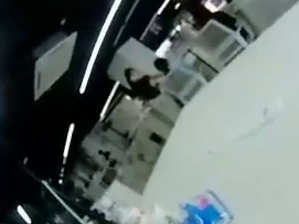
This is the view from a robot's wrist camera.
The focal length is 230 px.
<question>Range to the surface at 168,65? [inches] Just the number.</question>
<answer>130.6</answer>
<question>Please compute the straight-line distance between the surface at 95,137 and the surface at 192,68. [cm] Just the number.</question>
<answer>329.1</answer>
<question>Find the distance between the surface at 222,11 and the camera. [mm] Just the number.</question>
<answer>2660</answer>
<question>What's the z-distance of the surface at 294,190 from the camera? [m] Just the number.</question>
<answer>0.255</answer>
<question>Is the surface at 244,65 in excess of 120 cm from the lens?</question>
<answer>Nope.</answer>
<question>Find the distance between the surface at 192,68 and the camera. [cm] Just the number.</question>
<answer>321.4</answer>
